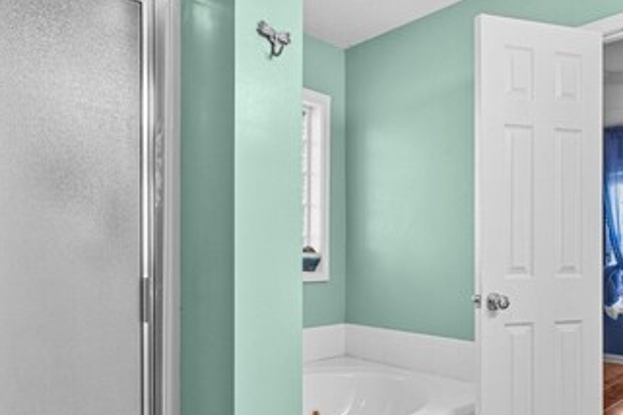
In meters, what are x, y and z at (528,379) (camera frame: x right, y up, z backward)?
(0.87, -0.71, -2.12)

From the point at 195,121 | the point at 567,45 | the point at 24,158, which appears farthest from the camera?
the point at 567,45

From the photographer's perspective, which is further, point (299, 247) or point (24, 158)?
point (299, 247)

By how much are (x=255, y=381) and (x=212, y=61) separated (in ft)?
2.84

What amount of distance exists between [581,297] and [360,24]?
1.87 m

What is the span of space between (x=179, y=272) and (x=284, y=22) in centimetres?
77

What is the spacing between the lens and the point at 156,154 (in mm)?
1429

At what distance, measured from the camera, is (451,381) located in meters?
2.64

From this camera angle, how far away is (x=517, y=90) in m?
2.21

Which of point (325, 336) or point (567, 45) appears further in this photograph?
point (325, 336)

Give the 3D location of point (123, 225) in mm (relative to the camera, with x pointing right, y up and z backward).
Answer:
(-523, -54, -1347)

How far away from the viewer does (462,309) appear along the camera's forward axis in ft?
8.92

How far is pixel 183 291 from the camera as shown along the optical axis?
4.76 ft

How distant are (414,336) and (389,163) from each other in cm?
102

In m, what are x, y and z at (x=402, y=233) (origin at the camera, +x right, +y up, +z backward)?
(0.51, -0.17, -3.03)

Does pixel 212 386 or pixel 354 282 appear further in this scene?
pixel 354 282

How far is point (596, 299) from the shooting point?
228 centimetres

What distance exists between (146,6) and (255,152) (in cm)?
53

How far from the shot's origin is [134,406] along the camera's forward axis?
52.3 inches

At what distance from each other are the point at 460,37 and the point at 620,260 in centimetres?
387

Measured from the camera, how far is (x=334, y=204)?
10.7 feet

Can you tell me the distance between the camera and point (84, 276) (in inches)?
49.7

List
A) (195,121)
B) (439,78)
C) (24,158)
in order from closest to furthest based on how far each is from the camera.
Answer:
(24,158) < (195,121) < (439,78)
